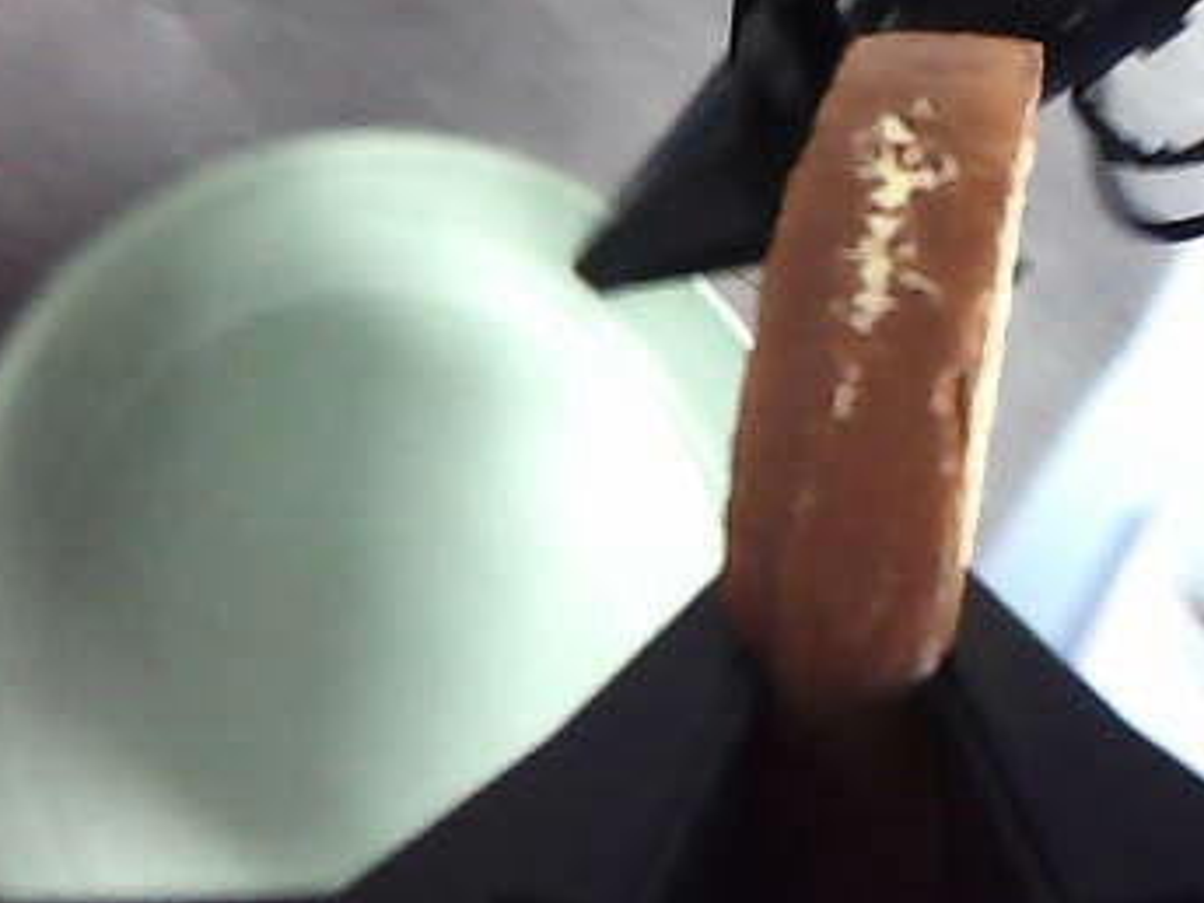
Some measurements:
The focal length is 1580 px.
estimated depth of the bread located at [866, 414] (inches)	3.9
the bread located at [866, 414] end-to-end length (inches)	1.9
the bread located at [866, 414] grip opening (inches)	0.6
